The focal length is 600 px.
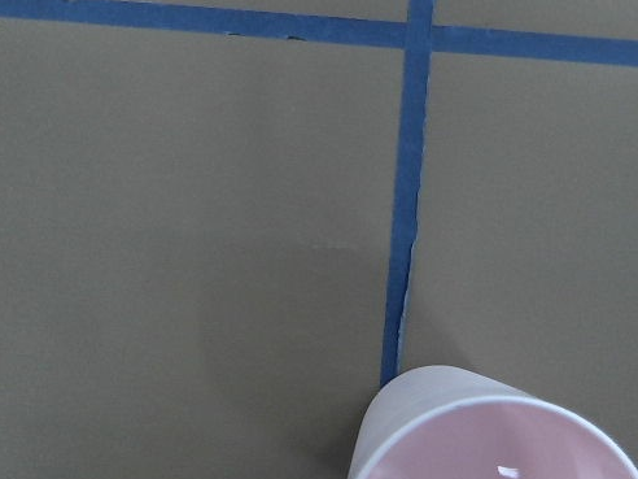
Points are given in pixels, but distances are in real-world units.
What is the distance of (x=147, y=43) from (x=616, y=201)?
18.8 cm

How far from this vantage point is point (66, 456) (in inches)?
9.08

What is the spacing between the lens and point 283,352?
0.750ft

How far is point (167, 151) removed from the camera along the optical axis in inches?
9.04

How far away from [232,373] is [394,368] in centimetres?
6.1

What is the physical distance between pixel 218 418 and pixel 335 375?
4.7 cm

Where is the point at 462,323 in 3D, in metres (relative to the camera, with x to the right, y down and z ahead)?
(0.054, 0.032, 0.227)

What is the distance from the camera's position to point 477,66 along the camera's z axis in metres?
0.23

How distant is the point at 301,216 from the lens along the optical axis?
0.749ft

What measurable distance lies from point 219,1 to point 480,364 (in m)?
0.17

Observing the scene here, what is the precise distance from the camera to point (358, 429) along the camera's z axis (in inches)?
8.97

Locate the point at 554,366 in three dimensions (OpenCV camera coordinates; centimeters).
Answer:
(8.8, 4.8, 22.6)

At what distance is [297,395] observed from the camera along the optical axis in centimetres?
22.8

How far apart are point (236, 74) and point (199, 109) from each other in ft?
0.06

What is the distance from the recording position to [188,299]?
0.23 metres

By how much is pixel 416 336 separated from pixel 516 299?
0.131 feet

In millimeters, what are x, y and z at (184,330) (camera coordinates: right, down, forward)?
(-51, 34, 229)

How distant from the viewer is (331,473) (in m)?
0.23
